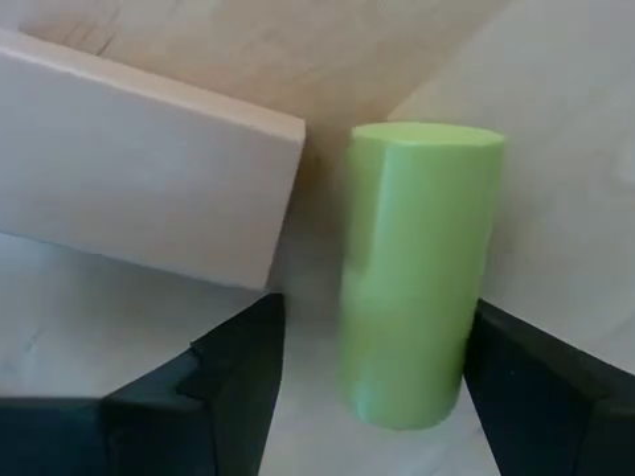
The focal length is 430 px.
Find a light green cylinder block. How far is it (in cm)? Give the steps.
Pixel: (421, 277)
Opposite edges: (344, 268), (481, 283)
Apparent size = √((481 - 344)² + (283 - 268)²) = 138 px
Physical size ≈ 2.8 cm
Distance = focal length × physical size / apparent size = 430 × 2.8 / 138 = 8.7 cm
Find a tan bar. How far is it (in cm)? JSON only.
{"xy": [97, 172], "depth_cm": 7.4}
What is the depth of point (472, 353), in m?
0.096
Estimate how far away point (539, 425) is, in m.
0.073
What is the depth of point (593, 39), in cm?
9.6
